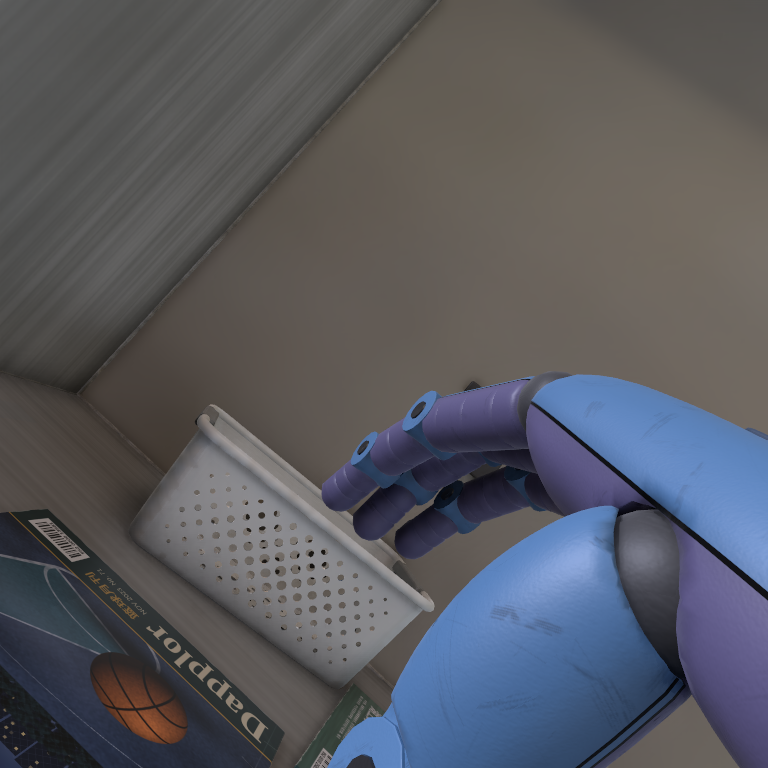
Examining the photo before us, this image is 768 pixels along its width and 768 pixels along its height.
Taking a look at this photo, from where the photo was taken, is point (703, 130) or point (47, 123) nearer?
point (47, 123)

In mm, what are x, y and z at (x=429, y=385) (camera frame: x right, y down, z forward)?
(53, 2, 711)

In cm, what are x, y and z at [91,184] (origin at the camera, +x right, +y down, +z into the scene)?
(-26.0, -17.7, 54.2)

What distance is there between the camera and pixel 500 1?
80.1 centimetres

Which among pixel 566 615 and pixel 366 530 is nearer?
pixel 566 615

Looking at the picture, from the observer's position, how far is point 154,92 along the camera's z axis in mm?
530

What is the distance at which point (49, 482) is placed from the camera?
1.531ft

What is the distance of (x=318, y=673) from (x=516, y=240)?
1.709 feet

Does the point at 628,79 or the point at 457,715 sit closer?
the point at 457,715

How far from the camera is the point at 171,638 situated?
1.263 feet

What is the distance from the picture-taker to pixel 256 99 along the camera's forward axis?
0.645m

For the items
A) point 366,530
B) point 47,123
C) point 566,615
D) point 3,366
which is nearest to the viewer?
point 566,615

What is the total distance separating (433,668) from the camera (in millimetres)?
88

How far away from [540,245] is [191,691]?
23.47 inches

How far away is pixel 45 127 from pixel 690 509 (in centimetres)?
53.6

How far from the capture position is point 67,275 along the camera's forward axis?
0.592 m

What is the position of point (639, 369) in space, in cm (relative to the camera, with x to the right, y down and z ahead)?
(29.3, -1.7, 69.8)

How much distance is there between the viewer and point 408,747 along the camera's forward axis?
88mm

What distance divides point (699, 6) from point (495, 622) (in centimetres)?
95.0

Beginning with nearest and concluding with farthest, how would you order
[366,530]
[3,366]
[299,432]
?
1. [366,530]
2. [3,366]
3. [299,432]

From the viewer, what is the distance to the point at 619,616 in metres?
0.077

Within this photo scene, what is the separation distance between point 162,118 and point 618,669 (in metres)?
0.602

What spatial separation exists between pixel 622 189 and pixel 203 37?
0.498 m
